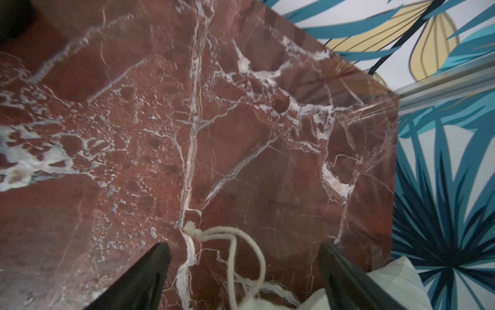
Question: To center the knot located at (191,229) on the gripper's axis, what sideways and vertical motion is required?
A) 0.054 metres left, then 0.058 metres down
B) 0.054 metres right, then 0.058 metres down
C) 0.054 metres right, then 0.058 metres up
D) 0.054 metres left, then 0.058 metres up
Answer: A

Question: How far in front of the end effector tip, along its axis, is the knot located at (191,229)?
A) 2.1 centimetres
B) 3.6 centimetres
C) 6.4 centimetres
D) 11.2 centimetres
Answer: C

